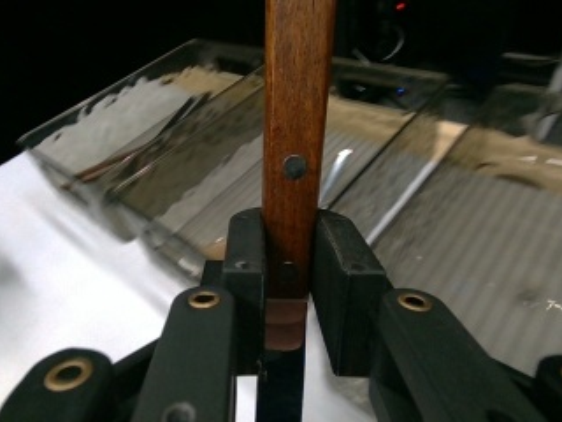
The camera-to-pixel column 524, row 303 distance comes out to 262 millimeters.
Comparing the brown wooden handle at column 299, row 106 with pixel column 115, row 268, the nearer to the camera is the brown wooden handle at column 299, row 106.
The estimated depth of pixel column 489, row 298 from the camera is 268 millimeters.
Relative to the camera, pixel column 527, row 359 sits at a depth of 237 millimeters.
